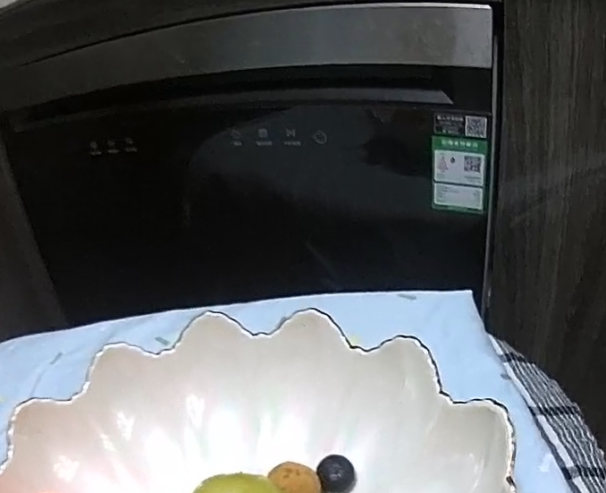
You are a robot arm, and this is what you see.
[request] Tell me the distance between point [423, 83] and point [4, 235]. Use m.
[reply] approx. 0.588 m
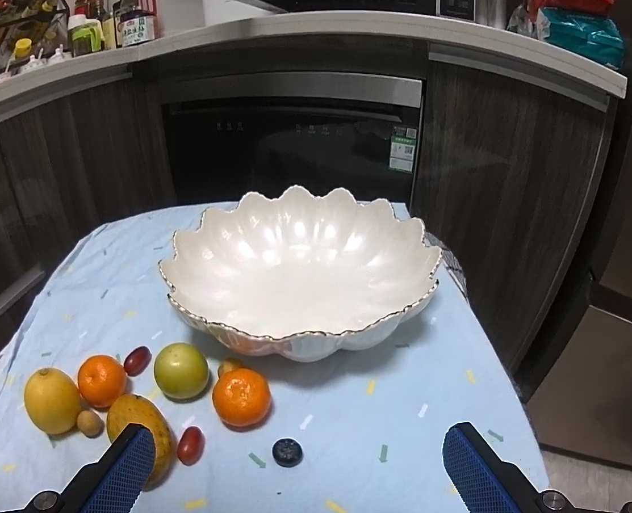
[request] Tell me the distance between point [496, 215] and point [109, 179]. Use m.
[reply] approx. 0.807 m
